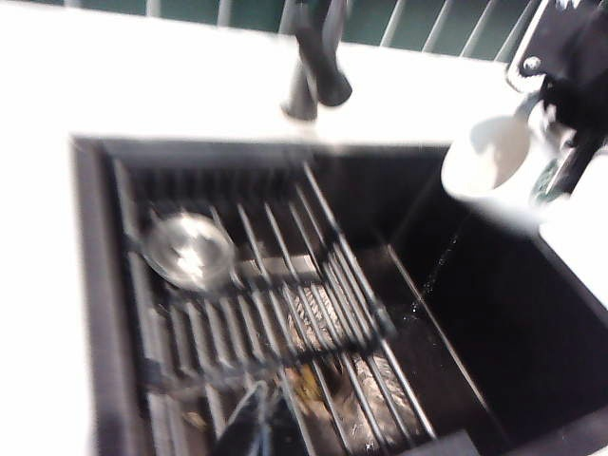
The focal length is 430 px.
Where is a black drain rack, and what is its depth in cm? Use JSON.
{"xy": [275, 214], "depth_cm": 51.4}
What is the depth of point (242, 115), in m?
0.51
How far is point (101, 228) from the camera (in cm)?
33.6
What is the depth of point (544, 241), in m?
0.51
